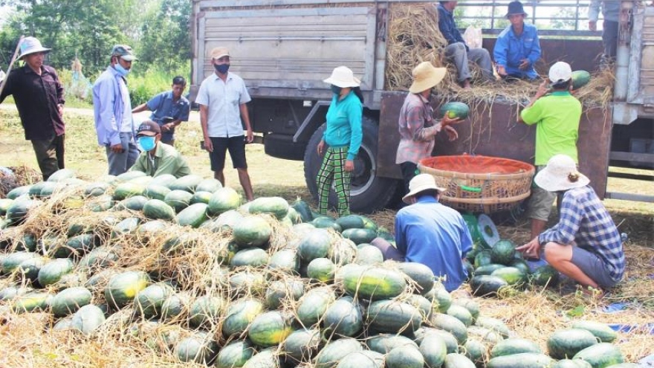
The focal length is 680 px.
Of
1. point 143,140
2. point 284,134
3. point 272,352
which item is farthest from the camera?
point 284,134

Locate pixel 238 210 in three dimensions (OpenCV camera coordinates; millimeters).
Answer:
(-712, 216, 5484)

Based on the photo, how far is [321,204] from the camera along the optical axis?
8234 mm

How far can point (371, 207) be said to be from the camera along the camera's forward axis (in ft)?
29.5

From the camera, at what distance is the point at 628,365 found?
3.90 metres

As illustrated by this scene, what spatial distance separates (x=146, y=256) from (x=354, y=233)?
6.63 ft

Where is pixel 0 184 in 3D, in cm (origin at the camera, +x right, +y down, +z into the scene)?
(-382, 0, 794)

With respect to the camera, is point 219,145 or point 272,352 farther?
point 219,145

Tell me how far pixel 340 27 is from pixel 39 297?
5.13m

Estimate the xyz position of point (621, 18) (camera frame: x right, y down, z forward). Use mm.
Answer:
(3093, -1740, 7121)

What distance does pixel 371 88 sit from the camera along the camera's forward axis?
8.53 metres

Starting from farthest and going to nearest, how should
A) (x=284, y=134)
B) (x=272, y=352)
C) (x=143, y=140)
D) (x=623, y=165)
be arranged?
(x=284, y=134), (x=623, y=165), (x=143, y=140), (x=272, y=352)

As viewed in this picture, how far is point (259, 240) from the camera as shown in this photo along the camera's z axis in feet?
16.1

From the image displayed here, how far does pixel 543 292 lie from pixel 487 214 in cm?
164

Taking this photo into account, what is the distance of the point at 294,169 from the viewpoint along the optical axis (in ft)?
43.4

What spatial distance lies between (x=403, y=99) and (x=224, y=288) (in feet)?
14.7

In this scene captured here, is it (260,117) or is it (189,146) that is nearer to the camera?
(260,117)

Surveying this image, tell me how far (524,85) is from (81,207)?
17.4ft

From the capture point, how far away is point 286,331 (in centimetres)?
406

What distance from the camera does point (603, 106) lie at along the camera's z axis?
7348 mm

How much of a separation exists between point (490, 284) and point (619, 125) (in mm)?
3495

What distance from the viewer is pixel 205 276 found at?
4605mm

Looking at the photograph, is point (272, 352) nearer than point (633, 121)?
Yes
